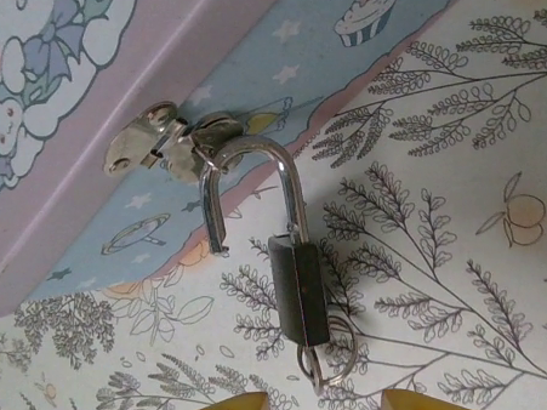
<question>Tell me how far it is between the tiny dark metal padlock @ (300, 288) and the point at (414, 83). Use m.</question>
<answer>roughly 0.067m</answer>
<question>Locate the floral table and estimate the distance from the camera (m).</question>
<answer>(535, 184), 0.118m</answer>
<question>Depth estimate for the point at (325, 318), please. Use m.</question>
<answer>roughly 0.131m</answer>
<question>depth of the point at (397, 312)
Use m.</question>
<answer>roughly 0.139m</answer>
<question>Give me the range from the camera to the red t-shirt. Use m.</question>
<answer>I can't tell, because I don't see any red t-shirt.</answer>
